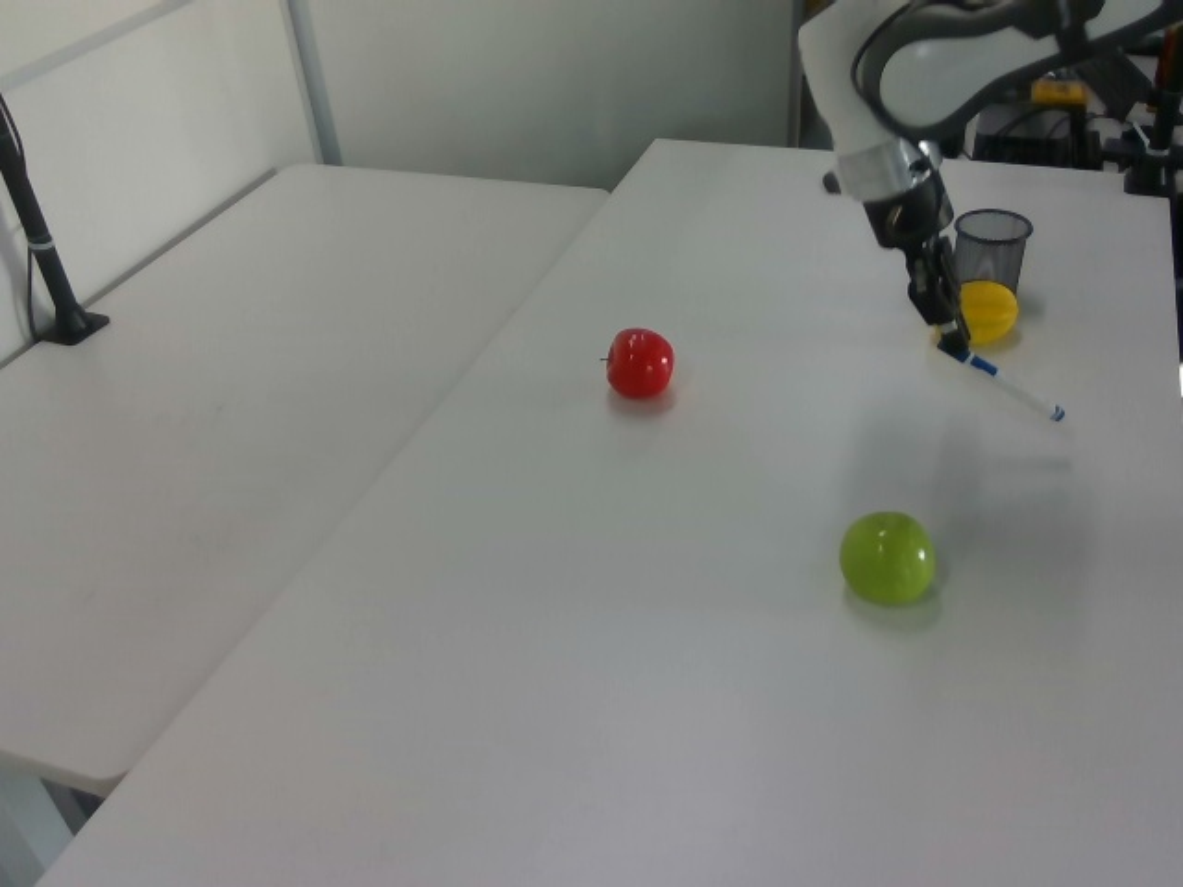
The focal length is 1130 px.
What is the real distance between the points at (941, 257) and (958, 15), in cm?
25.1
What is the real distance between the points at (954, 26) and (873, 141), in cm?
15.9
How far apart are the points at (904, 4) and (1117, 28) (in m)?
0.20
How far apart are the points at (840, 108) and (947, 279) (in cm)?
19.8
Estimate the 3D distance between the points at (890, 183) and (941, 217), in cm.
6.3
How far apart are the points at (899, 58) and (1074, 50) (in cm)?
12.8
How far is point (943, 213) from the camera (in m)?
1.05
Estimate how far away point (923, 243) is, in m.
1.05
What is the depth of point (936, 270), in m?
1.07
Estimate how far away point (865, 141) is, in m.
1.02
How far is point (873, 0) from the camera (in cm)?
97.6
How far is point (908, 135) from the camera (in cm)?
93.0
